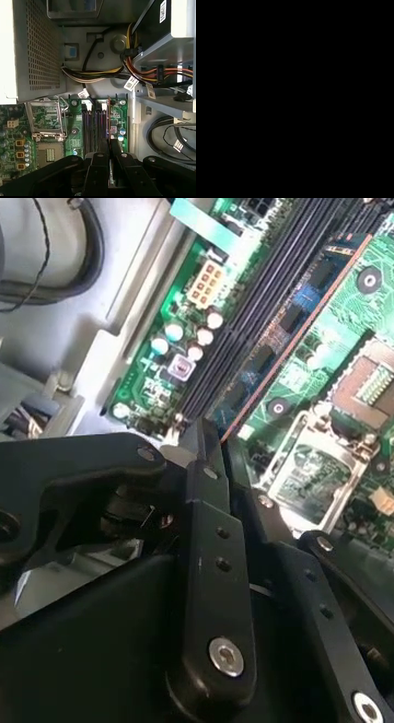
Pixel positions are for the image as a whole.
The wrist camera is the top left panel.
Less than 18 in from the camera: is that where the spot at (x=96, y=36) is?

Yes

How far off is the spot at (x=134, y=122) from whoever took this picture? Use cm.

24.7 cm

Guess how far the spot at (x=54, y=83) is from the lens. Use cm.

18.3 cm

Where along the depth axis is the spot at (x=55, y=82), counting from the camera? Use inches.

7.3 in

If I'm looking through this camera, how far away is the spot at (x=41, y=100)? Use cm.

21.3 cm

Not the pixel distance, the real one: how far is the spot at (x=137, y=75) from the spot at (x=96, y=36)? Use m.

0.089 m

